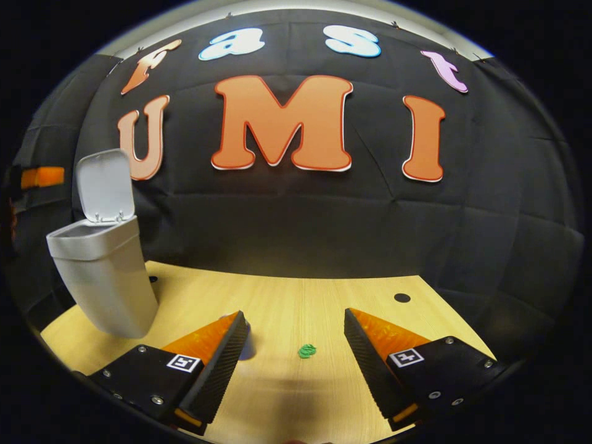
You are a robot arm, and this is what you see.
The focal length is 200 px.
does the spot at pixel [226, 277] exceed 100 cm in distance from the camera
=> No.
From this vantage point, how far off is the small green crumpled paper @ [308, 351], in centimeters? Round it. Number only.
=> 33
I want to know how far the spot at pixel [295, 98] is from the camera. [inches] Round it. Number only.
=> 18
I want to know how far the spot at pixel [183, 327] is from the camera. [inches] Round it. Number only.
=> 14
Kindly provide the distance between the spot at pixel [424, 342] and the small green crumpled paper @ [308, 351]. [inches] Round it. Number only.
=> 14
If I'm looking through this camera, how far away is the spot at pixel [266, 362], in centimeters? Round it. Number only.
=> 30
